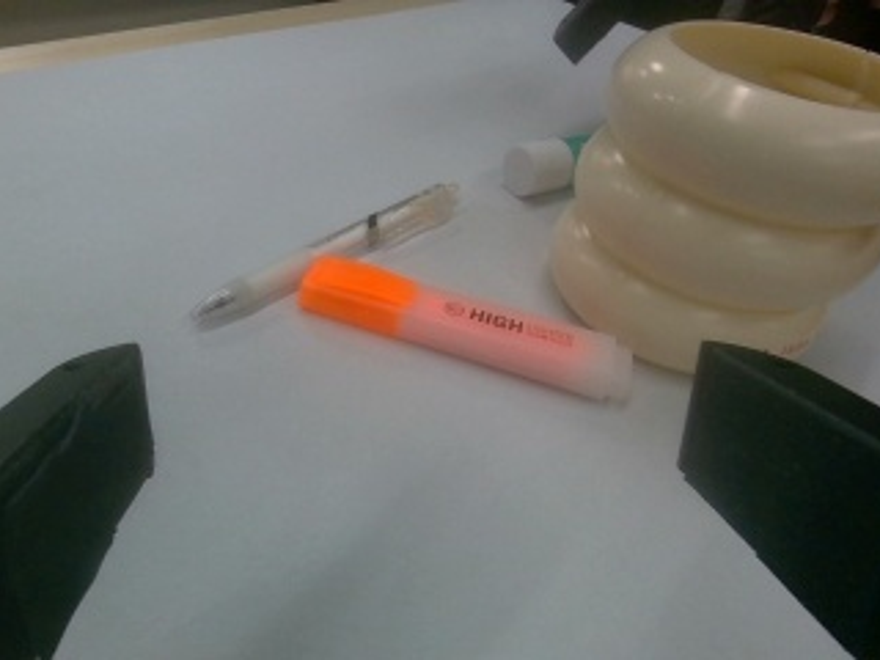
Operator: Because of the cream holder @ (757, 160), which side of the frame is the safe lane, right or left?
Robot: Left.
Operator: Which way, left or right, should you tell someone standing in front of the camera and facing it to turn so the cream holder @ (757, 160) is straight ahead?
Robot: Left.
